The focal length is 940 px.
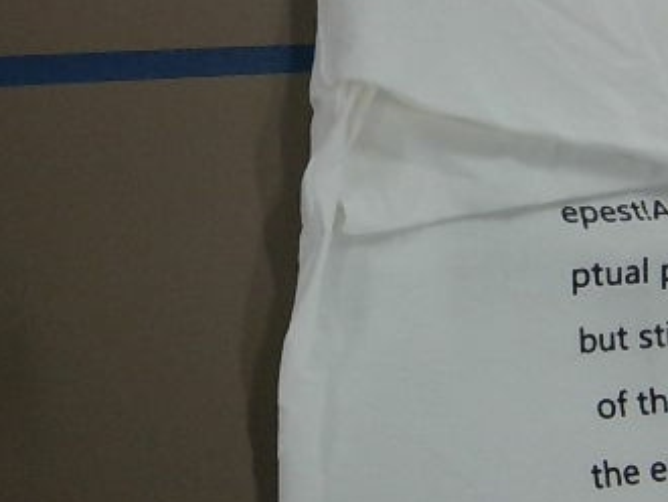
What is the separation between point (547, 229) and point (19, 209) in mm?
176

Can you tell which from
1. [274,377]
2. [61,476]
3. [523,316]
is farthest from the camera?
[523,316]

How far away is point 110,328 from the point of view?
0.289m

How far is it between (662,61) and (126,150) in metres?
0.198

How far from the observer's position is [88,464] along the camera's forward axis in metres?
0.282

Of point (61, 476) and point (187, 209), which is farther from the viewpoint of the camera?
point (187, 209)

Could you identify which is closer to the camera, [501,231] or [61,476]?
[61,476]

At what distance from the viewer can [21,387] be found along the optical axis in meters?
0.280

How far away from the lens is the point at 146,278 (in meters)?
0.294

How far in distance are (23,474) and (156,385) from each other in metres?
0.047

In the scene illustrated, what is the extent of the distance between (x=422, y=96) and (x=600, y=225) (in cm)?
7.7

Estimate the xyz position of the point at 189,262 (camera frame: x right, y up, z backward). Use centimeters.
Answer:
(-4.6, -0.4, -29.9)

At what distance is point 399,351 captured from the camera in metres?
0.308

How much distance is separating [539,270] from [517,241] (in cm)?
1.2

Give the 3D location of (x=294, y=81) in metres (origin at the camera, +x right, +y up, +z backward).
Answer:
(-0.013, 0.057, -0.316)

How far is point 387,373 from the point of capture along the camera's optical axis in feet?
1.004

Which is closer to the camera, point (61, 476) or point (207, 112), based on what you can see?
point (61, 476)

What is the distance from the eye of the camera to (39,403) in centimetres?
28.1

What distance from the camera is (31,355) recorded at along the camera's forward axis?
0.282m

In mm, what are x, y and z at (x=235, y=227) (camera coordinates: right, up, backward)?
(-32, 8, -304)

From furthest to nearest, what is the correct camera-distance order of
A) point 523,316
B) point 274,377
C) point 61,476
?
point 523,316
point 274,377
point 61,476

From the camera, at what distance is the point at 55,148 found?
29.3 cm

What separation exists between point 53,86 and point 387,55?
113mm
